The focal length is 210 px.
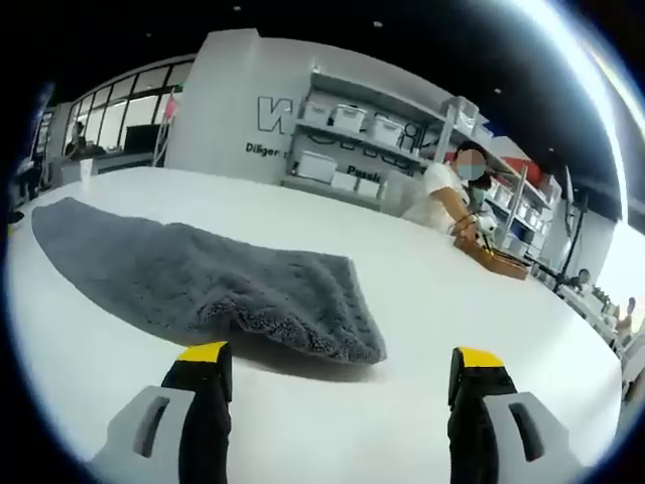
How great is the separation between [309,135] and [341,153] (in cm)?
44.5

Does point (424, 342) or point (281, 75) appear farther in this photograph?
point (281, 75)

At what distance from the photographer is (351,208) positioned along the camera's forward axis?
0.860 m

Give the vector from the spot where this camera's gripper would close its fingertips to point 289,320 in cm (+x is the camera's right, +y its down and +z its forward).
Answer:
(-4.1, -1.0, 0.8)

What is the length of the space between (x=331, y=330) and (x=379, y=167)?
8.836ft

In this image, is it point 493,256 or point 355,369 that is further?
point 493,256

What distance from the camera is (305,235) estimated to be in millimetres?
415

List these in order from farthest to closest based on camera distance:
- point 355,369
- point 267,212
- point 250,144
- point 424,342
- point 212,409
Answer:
point 250,144 → point 267,212 → point 424,342 → point 355,369 → point 212,409

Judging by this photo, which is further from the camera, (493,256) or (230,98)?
(230,98)

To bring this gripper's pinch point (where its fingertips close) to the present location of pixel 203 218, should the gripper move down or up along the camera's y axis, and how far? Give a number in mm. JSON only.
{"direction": "up", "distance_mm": 120}

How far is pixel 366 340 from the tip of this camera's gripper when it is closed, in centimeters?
2.9

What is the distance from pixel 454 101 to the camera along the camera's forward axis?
178.1cm

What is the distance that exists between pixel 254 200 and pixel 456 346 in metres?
0.585

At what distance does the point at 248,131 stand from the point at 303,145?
0.737 meters

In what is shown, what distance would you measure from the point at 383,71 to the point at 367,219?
8.588ft

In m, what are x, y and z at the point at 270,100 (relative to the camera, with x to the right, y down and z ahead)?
(-0.783, -1.854, 2.047)

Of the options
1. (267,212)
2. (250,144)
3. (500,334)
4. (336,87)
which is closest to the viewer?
(500,334)

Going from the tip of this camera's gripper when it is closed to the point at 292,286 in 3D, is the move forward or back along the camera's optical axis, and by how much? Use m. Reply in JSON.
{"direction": "forward", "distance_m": 0.069}

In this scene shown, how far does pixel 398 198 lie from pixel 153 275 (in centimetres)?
140.4

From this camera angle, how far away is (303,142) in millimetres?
2314

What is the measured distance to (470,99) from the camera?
2007mm

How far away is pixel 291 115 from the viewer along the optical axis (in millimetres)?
2165

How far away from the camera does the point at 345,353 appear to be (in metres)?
0.135

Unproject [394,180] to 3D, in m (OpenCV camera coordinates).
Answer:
(0.407, -0.482, 1.360)

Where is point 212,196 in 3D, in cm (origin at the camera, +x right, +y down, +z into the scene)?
(-33.6, -15.3, 50.4)

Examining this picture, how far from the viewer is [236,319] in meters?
0.129

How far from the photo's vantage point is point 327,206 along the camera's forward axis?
0.752 m
